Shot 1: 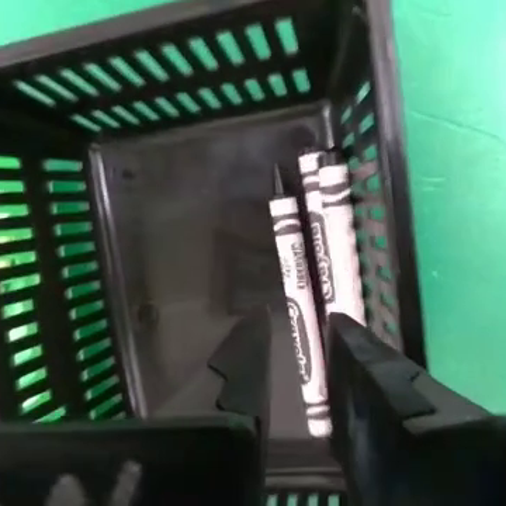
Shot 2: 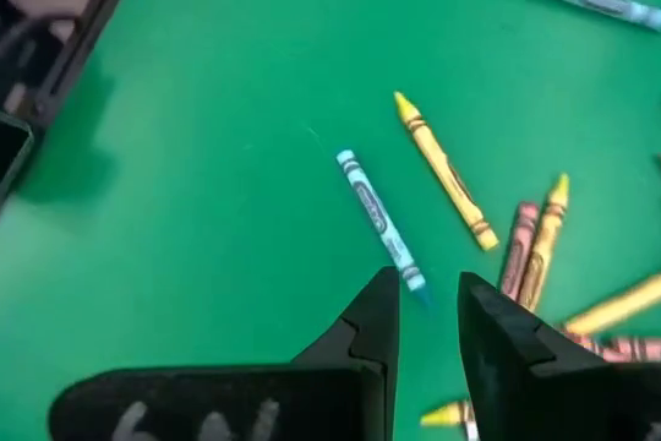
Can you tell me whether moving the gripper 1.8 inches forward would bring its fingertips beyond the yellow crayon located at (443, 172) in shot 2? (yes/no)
no
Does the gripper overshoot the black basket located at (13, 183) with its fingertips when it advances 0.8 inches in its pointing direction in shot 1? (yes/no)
no
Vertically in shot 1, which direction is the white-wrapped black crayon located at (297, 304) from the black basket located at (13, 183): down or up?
down
